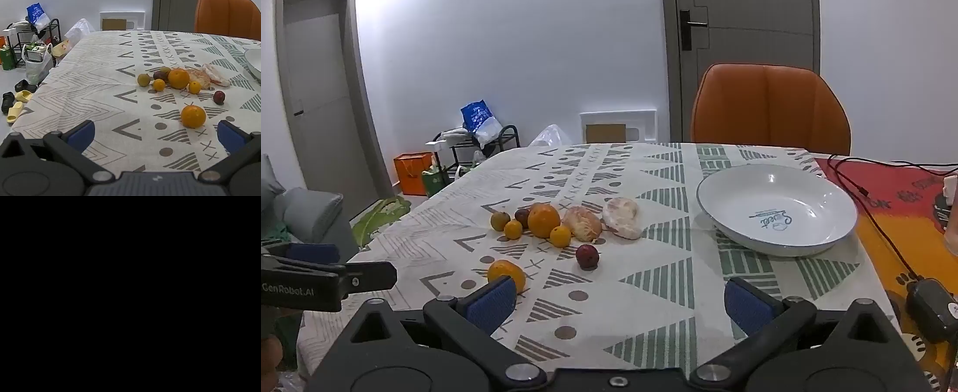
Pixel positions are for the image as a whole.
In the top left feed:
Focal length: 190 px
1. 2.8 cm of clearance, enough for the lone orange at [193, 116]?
no
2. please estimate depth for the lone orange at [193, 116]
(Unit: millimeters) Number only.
269
